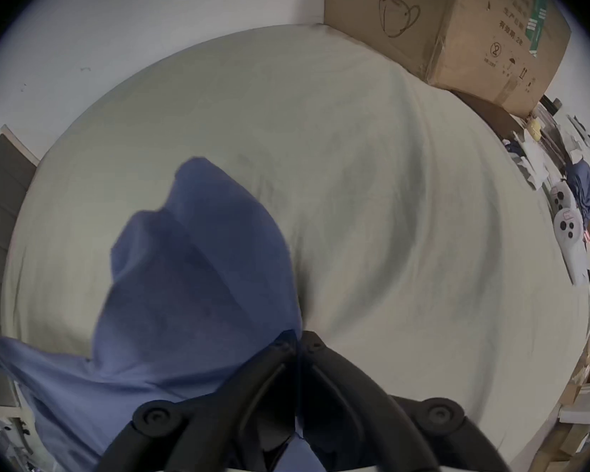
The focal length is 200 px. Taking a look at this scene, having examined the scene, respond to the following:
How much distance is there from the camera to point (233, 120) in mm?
193

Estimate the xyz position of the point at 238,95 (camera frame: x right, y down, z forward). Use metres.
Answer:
(-0.074, -0.184, 0.218)

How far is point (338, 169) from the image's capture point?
0.157 meters

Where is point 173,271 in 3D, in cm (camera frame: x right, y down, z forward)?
(-9.5, 2.6, 13.8)

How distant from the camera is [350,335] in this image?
110mm

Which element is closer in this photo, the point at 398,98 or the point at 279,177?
the point at 279,177

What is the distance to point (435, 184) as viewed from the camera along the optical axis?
15.0 centimetres

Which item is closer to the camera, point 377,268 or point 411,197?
point 377,268

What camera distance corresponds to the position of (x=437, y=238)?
0.131m

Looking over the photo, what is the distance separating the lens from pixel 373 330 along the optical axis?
0.361 ft

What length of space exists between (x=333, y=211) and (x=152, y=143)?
230 millimetres

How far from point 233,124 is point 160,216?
0.119 meters

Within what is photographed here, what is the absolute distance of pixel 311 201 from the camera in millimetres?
146

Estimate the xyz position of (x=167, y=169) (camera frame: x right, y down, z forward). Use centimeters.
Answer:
(-12.7, -6.8, 17.1)

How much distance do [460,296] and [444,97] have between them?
1.094 feet

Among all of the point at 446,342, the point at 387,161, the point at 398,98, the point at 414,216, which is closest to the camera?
the point at 446,342

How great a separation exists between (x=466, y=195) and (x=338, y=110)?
15.9cm

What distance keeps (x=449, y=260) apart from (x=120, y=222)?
0.961ft

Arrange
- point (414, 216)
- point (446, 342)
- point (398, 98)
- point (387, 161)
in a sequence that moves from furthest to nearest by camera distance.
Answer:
1. point (398, 98)
2. point (387, 161)
3. point (414, 216)
4. point (446, 342)

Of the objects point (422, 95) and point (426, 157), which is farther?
point (422, 95)

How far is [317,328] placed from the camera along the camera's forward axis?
113 mm

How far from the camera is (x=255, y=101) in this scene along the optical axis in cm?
20.7

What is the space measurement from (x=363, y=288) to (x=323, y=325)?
0.034 meters
